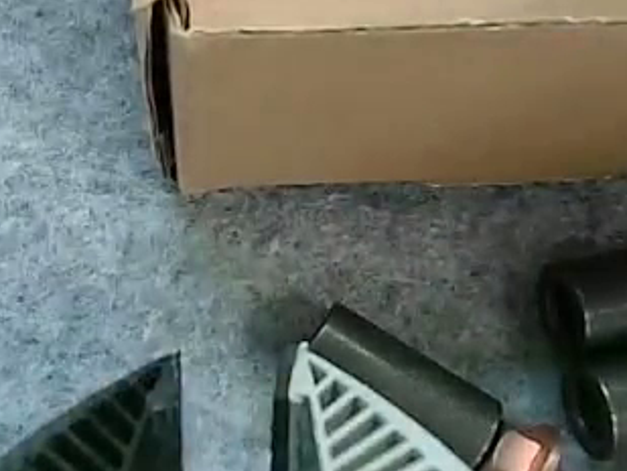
[INFO] extra camera distance the spot at <88, 102> compared to the spot at <337, 135>: 28 mm
[INFO] the spot at <163, 82> camera range: 133 mm
[INFO] viewer distance to the spot at <285, 126>: 148 mm
